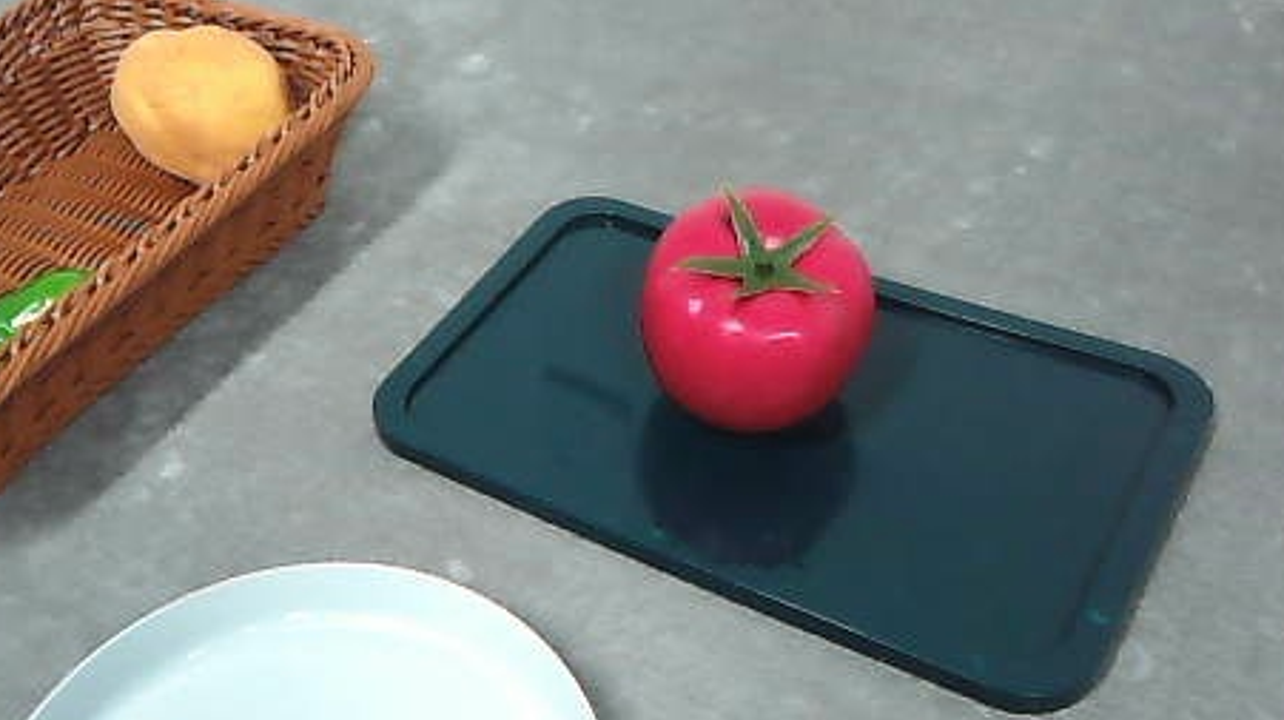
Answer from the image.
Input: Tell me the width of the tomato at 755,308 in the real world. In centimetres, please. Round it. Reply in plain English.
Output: The tomato at 755,308 is roughly 8 centimetres across.
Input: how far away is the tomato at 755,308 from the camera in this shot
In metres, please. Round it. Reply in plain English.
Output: The distance between the lens and the tomato at 755,308 is 0.41 metres.
